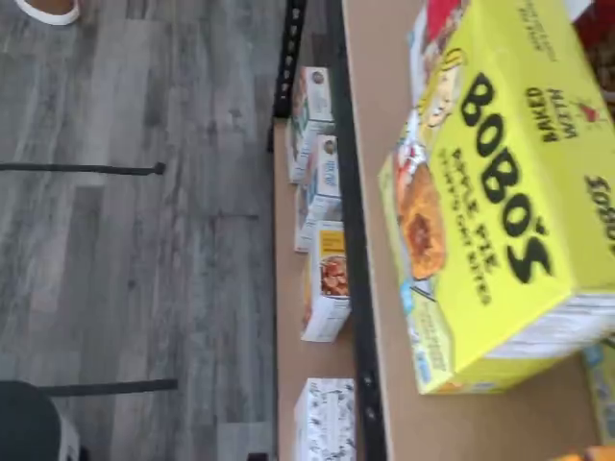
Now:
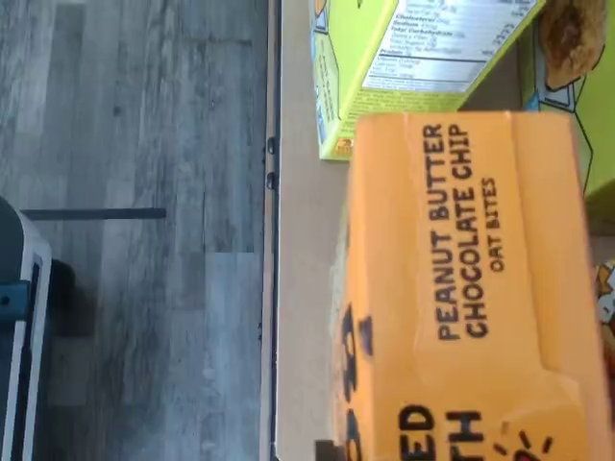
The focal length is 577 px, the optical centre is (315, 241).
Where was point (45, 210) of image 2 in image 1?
[57, 387]
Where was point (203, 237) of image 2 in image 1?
[215, 408]
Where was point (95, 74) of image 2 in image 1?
[111, 250]
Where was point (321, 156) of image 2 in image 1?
[421, 391]
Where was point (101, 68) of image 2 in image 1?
[117, 245]
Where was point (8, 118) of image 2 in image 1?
[23, 295]
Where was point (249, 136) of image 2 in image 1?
[258, 304]
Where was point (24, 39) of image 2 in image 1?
[43, 219]
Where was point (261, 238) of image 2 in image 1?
[273, 407]
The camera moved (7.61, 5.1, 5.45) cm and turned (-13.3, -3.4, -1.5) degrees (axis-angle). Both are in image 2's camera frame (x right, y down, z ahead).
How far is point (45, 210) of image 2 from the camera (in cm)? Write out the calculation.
In image 1: (57, 387)
Lens distortion: small
With the camera's turn undone = (57, 387) rotated by (13.3, 3.4, 1.5) degrees = (102, 242)
Shift in x = 102 − 45 = 57 px
Pixels from centre = 102 − 315 = -213 px
Depth = (focal length × move right − pixels from centre × move ahead) ÷ shift = (577 × 7.61 − (-213) × 5.45) ÷ 57 = (4390.97 − (-1160.85)) ÷ 57 = 5551.82 ÷ 57 = 97.4 cm
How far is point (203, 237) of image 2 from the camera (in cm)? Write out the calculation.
In image 1: (215, 408)
Lens distortion: small
With the camera's turn undone = (215, 408) rotated by (13.3, 3.4, 1.5) degrees = (251, 267)
Shift in x = 251 − 203 = 48 px
Pixels from centre = 251 − 315 = -64 px
Depth = (focal length × move right − pixels from centre × move ahead) ÷ shift = (577 × 7.61 − (-64) × 5.45) ÷ 48 = (4390.97 − (-348.8)) ÷ 48 = 4739.77 ÷ 48 = 98.7 cm
